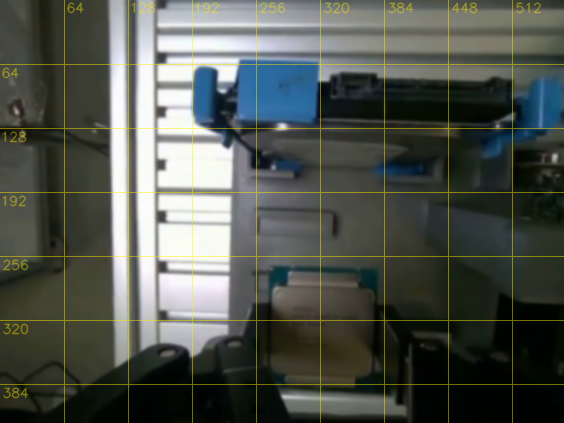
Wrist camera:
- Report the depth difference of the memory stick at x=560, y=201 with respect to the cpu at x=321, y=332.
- 0.072 m.
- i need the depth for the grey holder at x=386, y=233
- 0.273 m.
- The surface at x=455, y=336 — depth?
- 0.271 m.
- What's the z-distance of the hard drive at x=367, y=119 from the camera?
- 0.125 m.
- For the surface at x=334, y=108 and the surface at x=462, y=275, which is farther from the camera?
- The surface at x=462, y=275.
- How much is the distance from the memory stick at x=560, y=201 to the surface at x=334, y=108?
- 0.170 m.
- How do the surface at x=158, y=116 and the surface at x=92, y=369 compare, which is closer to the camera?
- The surface at x=158, y=116.
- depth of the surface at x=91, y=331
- 1.188 m.
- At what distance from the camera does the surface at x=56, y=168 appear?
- 1.149 m.
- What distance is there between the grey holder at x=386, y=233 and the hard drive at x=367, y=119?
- 0.163 m.
